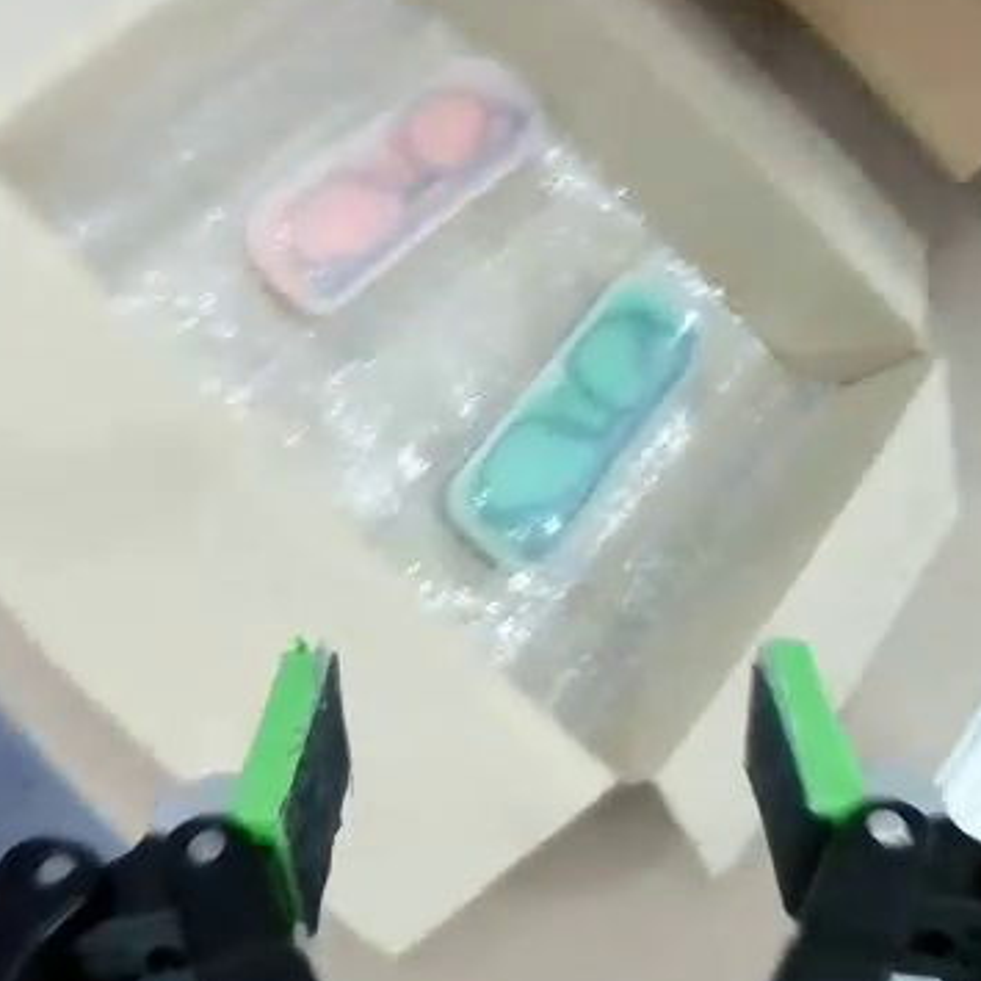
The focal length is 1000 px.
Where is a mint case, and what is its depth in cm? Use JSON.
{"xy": [581, 421], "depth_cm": 47.4}
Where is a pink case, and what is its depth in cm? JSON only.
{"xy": [388, 197], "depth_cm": 48.9}
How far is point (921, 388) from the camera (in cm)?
44.3
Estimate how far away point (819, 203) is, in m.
0.493
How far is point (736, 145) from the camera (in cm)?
49.3
